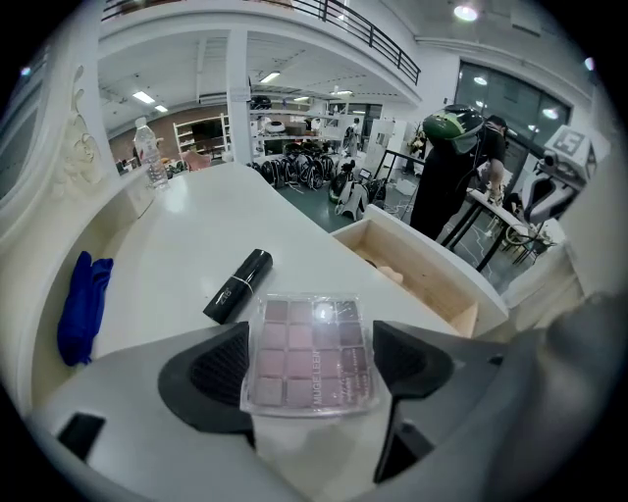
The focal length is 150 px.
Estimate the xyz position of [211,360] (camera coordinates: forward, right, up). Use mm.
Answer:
(44, -40, -43)

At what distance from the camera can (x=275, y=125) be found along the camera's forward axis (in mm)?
1991

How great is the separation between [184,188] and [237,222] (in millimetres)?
280

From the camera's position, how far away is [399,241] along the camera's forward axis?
30.6cm

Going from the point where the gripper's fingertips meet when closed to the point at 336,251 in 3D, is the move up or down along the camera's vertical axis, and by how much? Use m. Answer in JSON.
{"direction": "up", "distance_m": 0.053}

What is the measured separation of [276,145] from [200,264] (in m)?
3.209

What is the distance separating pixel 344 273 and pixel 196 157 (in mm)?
4890

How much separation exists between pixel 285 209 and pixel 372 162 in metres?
4.637

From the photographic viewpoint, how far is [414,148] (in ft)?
11.406

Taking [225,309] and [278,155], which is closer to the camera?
[225,309]

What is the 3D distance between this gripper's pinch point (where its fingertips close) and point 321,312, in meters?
0.006

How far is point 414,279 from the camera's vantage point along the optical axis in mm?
302

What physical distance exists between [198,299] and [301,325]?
0.325 feet

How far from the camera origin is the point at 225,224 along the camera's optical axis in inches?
7.82

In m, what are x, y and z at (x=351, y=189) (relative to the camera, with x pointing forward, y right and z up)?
(1.513, 0.427, 0.674)

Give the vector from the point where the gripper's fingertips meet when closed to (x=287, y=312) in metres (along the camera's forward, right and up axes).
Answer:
(0.002, -0.028, 0.005)

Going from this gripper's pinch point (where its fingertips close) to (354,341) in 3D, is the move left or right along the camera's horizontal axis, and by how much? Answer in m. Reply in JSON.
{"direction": "right", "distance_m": 0.024}

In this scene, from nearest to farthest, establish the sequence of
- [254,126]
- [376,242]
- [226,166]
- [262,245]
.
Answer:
[262,245]
[376,242]
[226,166]
[254,126]

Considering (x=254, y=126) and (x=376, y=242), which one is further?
(x=254, y=126)

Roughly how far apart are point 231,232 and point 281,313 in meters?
0.135

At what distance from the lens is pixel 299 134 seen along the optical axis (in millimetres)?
2269

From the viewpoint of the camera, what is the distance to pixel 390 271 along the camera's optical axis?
0.955 ft

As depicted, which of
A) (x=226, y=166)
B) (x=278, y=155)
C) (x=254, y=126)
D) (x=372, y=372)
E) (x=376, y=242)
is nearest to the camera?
(x=372, y=372)

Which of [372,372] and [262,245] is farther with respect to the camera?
[262,245]

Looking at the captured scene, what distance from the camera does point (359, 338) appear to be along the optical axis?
0.101 meters

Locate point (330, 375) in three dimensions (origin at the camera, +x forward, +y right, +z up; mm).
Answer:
(81, 12, -82)

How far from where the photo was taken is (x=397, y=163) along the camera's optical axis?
12.288 ft
